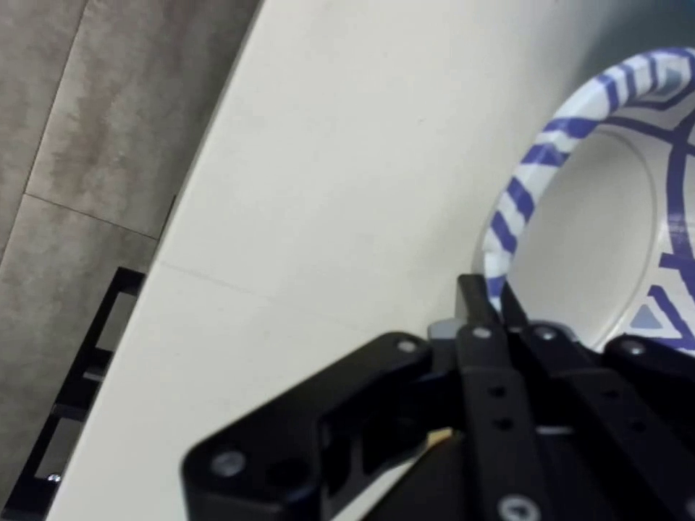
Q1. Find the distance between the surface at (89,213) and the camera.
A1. 44.3 inches.

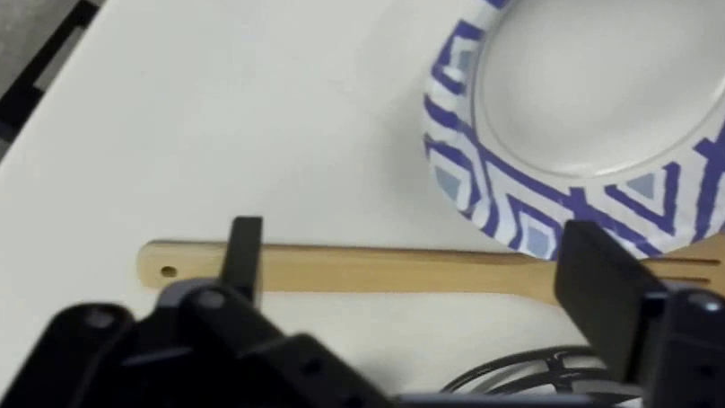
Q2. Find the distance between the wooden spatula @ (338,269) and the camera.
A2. 12.3 inches.

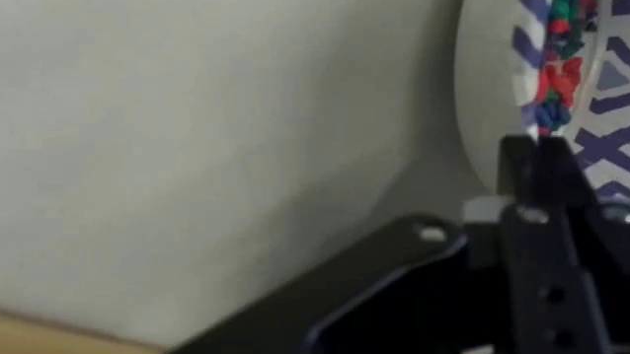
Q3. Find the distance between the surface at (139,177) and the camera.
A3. 6.1 inches.

